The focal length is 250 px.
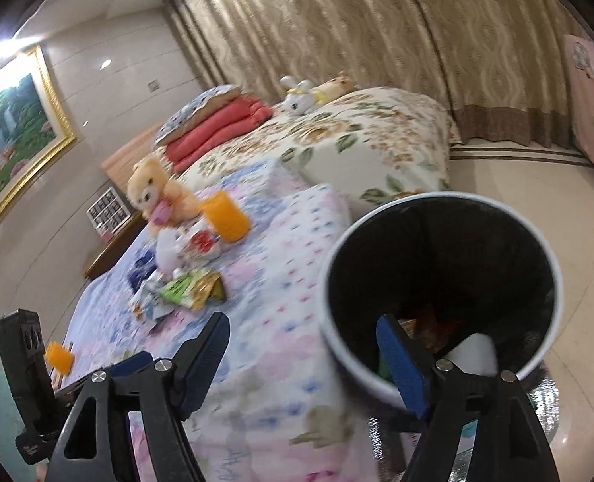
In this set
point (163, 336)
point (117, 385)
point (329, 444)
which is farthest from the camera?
point (163, 336)

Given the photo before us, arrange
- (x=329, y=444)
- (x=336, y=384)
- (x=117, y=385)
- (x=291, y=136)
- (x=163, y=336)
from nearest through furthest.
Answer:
(x=117, y=385) < (x=329, y=444) < (x=336, y=384) < (x=163, y=336) < (x=291, y=136)

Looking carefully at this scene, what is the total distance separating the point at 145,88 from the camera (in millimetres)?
1422

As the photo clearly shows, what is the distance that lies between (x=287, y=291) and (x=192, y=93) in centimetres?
228.5

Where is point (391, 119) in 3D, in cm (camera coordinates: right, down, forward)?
(27.4, -36.0, 61.7)

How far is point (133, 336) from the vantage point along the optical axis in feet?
1.027

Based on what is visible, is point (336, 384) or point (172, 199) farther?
point (172, 199)

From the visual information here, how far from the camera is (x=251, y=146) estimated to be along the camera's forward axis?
2.832 feet

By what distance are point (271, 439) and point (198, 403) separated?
113mm

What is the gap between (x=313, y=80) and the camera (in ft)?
4.885

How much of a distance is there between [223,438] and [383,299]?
22.1cm

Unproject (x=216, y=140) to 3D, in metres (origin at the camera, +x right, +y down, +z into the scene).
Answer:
(-0.408, -0.517, 1.130)

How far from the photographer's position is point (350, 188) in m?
0.610

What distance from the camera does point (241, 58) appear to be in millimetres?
1522

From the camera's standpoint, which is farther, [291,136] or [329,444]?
[291,136]

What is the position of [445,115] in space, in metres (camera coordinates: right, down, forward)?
(0.787, -0.683, 1.008)

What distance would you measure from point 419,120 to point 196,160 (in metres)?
1.076

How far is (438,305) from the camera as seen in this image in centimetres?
27.0

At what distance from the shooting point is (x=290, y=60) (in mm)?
1425

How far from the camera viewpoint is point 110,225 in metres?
1.176

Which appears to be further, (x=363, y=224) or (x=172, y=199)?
(x=172, y=199)

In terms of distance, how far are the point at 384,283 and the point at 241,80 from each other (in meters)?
2.045

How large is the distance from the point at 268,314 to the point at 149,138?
1.782 m
